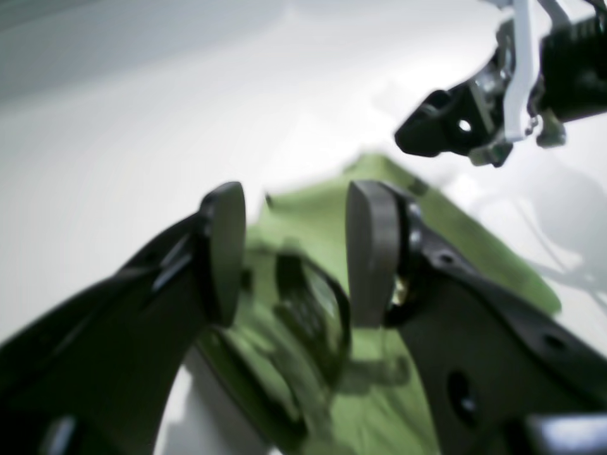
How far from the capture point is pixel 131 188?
33.7 centimetres

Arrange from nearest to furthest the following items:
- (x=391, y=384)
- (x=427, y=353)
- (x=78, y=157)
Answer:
1. (x=427, y=353)
2. (x=391, y=384)
3. (x=78, y=157)

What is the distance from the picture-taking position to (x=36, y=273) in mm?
307

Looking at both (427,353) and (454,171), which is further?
(454,171)

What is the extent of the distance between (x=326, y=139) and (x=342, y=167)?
0.120 feet

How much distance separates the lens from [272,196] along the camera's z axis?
32.3cm

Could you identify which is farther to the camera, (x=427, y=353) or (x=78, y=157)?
(x=78, y=157)

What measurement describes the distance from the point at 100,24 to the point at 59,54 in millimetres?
62

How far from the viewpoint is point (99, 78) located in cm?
39.4

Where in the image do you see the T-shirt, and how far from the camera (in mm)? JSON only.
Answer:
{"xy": [388, 392], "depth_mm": 254}

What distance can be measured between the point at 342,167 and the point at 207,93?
174mm

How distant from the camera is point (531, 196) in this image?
12.36 inches

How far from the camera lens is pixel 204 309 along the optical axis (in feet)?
0.317

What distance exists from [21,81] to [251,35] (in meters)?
0.272

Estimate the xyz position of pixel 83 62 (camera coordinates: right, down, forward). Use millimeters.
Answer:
(-258, -195, 405)

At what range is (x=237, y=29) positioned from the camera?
1.363ft

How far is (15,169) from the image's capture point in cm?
35.1

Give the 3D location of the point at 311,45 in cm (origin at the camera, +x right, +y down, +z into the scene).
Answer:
(0.9, -21.1, 40.1)
